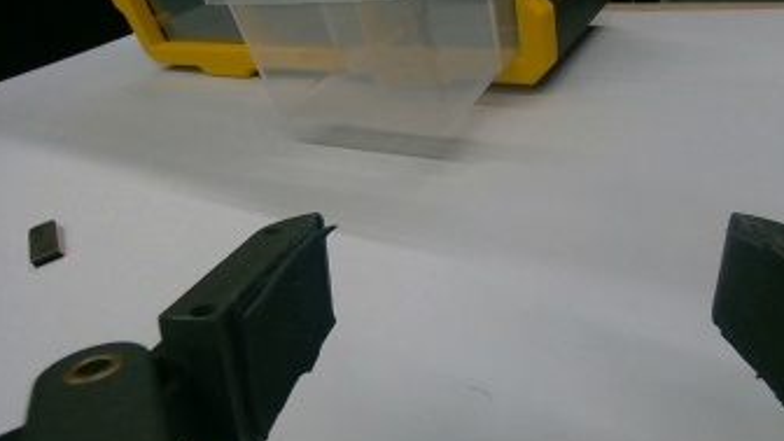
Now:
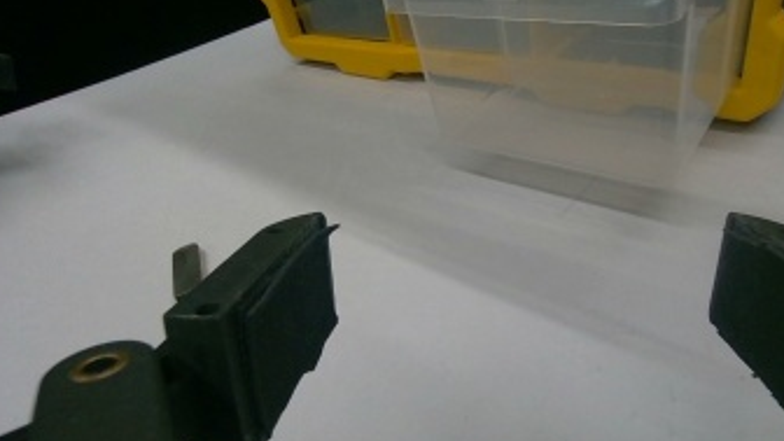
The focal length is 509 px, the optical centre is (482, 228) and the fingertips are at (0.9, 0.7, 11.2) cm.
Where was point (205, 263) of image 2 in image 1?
[64, 238]
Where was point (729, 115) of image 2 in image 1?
[516, 80]
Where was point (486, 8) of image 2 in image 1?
out of view
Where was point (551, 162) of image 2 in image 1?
[366, 123]
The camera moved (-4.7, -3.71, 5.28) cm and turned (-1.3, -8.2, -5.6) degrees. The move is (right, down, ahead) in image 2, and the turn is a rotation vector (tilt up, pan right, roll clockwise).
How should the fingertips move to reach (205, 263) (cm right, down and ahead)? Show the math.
In image 1: (64, 238)
Lens distortion: small
With the camera's turn undone = (64, 238) rotated by (1.3, 8.2, 5.6) degrees = (175, 192)
Disparity in y = 192 - 263 = -71 px
Pixels from centre = 192 - 228 = -36 px
Depth = (focal length * move down - pixels from centre * move ahead) / disparity = (509 * (-3.71) - (-36) * 5.28) / (-71) = (-1888.39 - (-190.08)) / (-71) = -1698.31 / (-71) = 23.9 cm
Right of the camera = (x - centre x) * depth / focal length = (205 - 482) * 23.9 / 509 = -13.0 cm
Down from the camera = (y - centre y) * depth / focal length = (263 - 228) * 23.9 / 509 = 1.6 cm
From the fingertips = (right, down, depth) - fingertips = (-13.0, 1.6, 23.9) - (0.9, 0.7, 11.2) = (-13.9, 0.9, 12.7) cm
If I closed now, would that point be between the fingertips? no
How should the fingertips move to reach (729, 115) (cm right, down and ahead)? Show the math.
In image 1: (516, 80)
Lens distortion: small
With the camera's turn undone = (516, 80) rotated by (1.3, 8.2, 5.6) degrees = (606, 72)
Disparity in x = 606 - 729 = -123 px
Pixels from centre = 606 - 482 = 124 px
Depth = (focal length * move right - pixels from centre * move ahead) / disparity = (509 * (-4.7) - 124 * 5.28) / (-123) = (-2392.3 - 654.72) / (-123) = -3047.02 / (-123) = 24.8 cm
Right of the camera = (x - centre x) * depth / focal length = (729 - 482) * 24.8 / 509 = 12.0 cm
Down from the camera = (y - centre y) * depth / focal length = (115 - 228) * 24.8 / 509 = -5.5 cm
From the fingertips = (right, down, depth) - fingertips = (12.0, -5.5, 24.8) - (0.9, 0.7, 11.2) = (11.1, -6.2, 13.6) cm
If I closed now, would that point be between the fingertips? no
